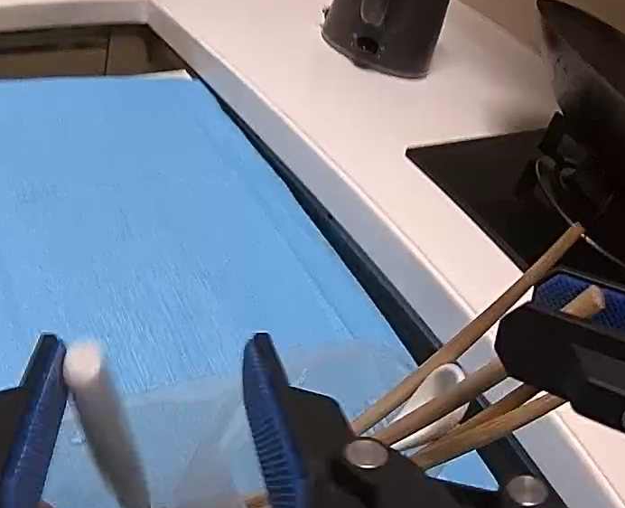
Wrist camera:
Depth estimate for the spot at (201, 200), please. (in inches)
18.0

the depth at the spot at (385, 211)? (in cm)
45.2

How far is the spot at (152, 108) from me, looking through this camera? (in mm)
523

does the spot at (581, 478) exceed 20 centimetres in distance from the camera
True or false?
true

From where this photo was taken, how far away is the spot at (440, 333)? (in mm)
415

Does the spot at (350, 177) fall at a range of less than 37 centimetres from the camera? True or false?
false

